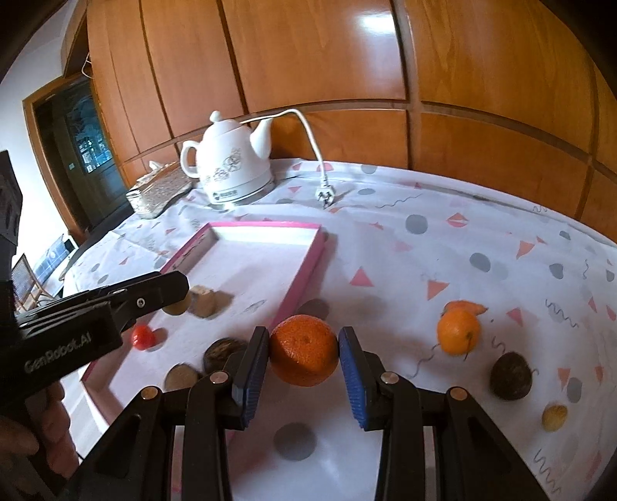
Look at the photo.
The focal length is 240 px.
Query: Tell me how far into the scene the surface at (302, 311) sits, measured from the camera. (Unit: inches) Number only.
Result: 8.9
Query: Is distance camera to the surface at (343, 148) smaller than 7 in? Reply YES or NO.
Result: NO
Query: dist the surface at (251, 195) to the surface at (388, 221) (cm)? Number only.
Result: 27.1
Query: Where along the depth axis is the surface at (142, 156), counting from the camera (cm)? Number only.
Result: 84.8
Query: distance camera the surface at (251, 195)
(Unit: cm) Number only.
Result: 44.6
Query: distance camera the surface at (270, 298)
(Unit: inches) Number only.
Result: 9.6
